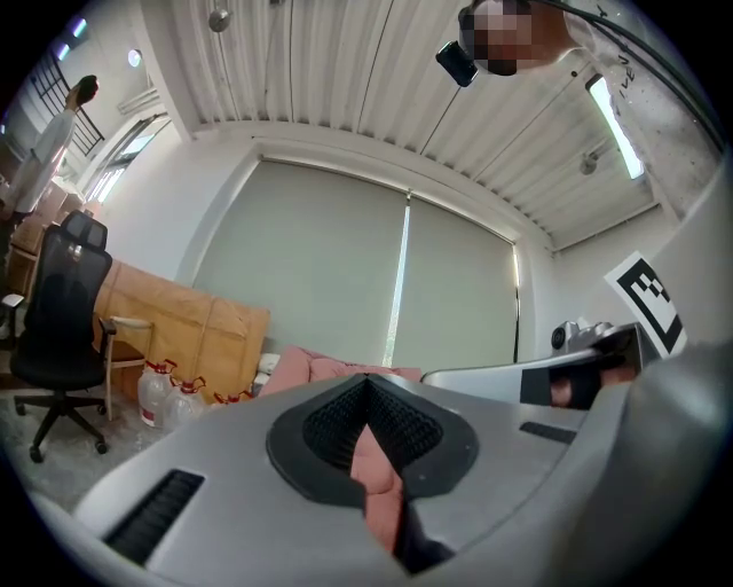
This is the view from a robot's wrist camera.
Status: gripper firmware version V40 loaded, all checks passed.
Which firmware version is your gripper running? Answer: My gripper is running firmware version V40.
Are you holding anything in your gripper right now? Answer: No, I don't see anything held between my gripper's jaws.
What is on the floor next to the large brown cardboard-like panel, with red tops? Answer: Clear plastic jugs
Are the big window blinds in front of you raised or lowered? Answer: Lowered
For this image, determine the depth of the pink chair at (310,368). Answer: 64 centimetres.
